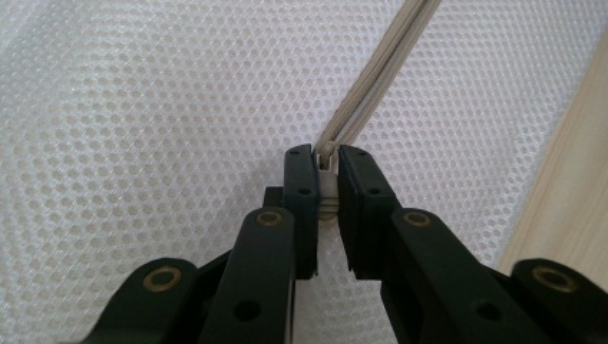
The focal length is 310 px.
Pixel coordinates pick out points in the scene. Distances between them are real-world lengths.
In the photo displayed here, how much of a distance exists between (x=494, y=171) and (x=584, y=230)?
0.162 ft

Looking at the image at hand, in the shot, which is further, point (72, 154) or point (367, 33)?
point (367, 33)

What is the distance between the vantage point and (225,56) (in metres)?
0.120

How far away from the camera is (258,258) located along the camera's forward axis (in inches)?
2.38

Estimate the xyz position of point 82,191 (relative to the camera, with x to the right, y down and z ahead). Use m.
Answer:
(-0.076, 0.007, 0.106)

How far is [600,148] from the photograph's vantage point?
0.143m

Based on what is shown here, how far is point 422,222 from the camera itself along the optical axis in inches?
2.83

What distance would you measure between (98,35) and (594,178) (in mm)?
216

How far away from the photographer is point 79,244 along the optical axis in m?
0.103

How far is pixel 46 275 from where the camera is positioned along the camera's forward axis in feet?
0.330

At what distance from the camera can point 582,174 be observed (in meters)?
0.139

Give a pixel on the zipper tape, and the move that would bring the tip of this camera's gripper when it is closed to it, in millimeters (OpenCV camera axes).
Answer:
(372, 92), offset (18, -34, 15)

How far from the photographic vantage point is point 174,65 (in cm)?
11.6

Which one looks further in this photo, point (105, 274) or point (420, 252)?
point (105, 274)

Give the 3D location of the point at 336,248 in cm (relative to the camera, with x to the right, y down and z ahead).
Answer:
(1.2, 2.8, 11.4)

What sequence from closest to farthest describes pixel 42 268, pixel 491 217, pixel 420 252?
pixel 420 252 < pixel 42 268 < pixel 491 217

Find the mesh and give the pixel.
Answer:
(142, 108)

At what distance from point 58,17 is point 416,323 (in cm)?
15.1

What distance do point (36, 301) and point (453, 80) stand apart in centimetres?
17.5
